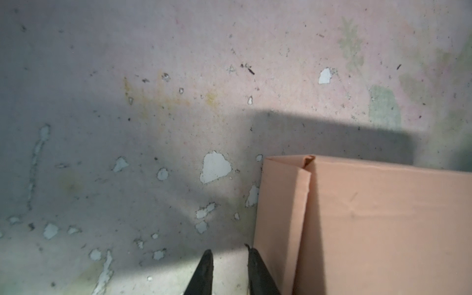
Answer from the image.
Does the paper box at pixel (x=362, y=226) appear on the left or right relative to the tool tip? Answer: Right.
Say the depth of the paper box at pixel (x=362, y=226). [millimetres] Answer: 90 mm.
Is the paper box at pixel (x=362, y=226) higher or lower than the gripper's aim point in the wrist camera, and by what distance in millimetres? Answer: Up: 16 mm.
